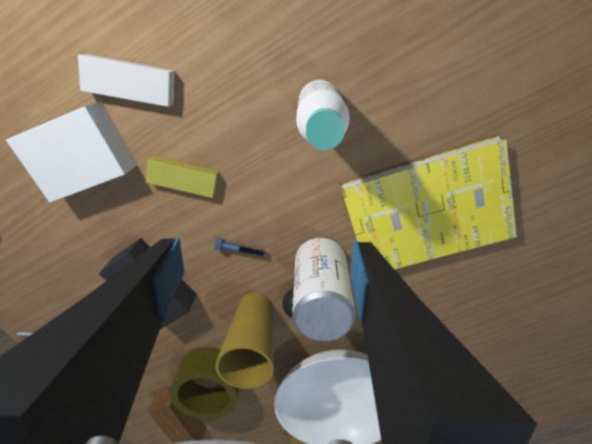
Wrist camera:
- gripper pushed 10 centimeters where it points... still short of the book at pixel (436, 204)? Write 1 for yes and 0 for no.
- 1
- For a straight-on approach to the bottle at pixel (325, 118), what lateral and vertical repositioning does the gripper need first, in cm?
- right: 3.2 centimeters, up: 1.3 centimeters
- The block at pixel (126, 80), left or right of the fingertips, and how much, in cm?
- left: 16.7 centimeters
